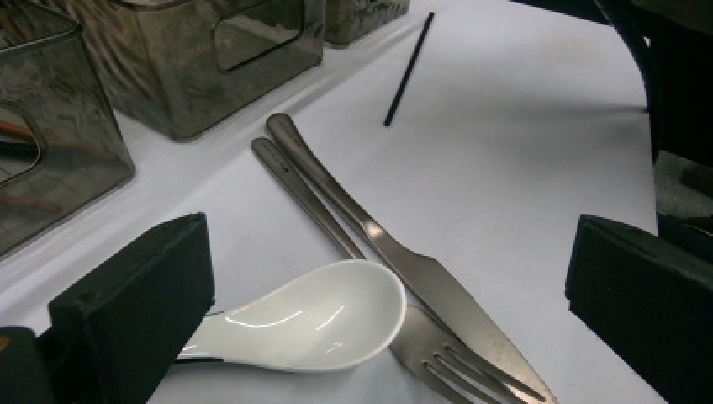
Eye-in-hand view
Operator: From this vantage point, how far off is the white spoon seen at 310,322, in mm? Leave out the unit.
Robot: 142
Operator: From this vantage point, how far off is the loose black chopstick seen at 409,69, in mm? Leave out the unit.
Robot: 314
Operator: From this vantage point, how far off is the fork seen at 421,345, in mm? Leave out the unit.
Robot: 145
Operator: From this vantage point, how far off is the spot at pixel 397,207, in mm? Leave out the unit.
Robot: 202
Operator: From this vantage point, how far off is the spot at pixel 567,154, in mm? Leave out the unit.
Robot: 257
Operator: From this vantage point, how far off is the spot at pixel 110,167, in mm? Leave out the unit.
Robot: 180
